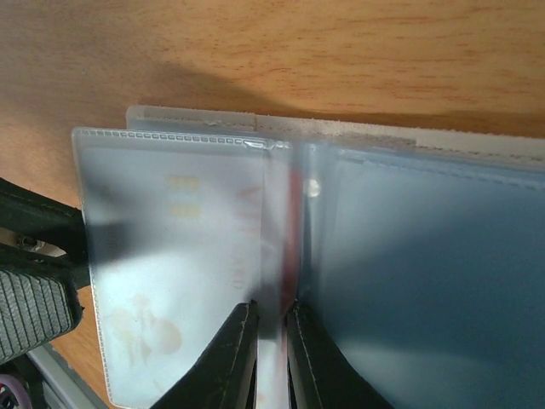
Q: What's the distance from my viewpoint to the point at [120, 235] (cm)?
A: 11.6 cm
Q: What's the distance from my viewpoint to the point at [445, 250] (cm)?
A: 6.5 cm
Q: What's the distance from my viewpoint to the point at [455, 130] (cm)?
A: 6.4 cm
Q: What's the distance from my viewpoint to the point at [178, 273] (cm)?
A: 10.8 cm
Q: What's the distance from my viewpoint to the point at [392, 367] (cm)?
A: 7.9 cm
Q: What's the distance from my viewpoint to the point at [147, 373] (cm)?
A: 13.1 cm
